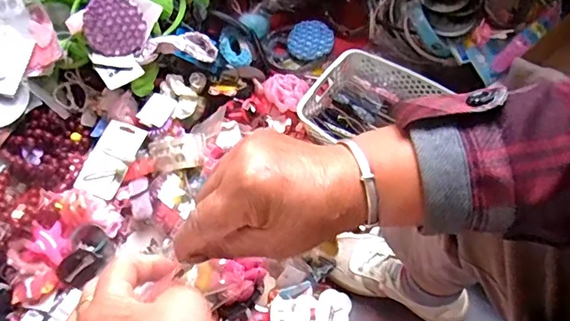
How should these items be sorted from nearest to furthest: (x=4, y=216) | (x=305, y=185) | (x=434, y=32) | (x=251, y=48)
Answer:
(x=305, y=185) < (x=4, y=216) < (x=434, y=32) < (x=251, y=48)

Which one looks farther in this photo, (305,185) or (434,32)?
(434,32)

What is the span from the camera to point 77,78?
2.768 ft

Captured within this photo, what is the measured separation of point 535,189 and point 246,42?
773 millimetres

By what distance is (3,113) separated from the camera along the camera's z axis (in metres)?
0.769

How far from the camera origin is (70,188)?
0.794 m

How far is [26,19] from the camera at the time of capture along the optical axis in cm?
80.8

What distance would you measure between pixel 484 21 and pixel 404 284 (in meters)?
0.494

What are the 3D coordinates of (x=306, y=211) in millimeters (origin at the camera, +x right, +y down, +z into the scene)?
(12, 28, 266)

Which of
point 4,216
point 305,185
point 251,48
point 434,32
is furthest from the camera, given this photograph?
point 251,48

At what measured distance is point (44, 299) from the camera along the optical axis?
728 millimetres

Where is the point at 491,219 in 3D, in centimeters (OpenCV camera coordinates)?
(12.7, 3.6, 29.1)

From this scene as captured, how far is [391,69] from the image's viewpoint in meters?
0.886

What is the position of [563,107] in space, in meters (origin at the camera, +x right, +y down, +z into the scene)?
(0.175, -0.033, 0.292)

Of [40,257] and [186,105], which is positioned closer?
[40,257]

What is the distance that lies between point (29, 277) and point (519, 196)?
2.294ft

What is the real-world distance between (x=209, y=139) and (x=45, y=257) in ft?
0.998

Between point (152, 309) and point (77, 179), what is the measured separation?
0.602m

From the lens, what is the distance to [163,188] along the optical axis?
0.788 m

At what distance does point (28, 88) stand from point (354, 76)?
57.1 cm

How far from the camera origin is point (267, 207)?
0.263 metres

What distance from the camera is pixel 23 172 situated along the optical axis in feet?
2.534

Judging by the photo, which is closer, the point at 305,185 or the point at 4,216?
the point at 305,185
